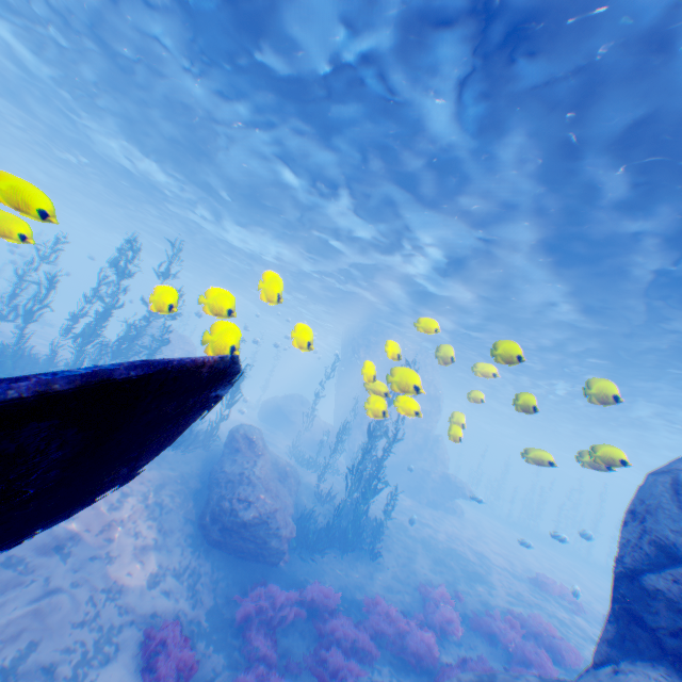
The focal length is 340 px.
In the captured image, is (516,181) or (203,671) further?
(516,181)

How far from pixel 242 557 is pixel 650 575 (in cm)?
1058

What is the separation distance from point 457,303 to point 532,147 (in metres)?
11.7

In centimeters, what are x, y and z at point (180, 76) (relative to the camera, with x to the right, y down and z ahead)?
(-583, -963, 1241)

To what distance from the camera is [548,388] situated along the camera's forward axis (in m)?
28.4

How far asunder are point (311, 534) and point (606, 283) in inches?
598

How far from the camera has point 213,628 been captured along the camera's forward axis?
8.82 metres

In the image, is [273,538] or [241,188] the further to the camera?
[241,188]

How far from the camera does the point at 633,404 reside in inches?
933

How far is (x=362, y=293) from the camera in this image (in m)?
25.9

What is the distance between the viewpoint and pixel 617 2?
6055 millimetres

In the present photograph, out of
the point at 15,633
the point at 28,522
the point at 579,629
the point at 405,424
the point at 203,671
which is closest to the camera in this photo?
the point at 28,522

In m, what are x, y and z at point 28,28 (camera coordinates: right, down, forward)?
(-12.38, -12.38, 13.50)

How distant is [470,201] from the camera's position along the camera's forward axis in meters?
12.1

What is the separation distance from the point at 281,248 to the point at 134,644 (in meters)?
21.5

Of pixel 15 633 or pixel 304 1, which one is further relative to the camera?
pixel 304 1

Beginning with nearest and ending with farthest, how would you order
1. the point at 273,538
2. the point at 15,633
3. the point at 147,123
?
the point at 15,633
the point at 273,538
the point at 147,123

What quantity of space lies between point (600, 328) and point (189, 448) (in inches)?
770

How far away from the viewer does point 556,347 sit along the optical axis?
20.4 metres

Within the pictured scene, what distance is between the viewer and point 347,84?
9844mm

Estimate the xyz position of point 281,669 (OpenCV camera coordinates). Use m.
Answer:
(-1.49, 8.29, 8.60)

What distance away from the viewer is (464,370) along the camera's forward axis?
34562 mm

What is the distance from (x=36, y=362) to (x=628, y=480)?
76.3 m
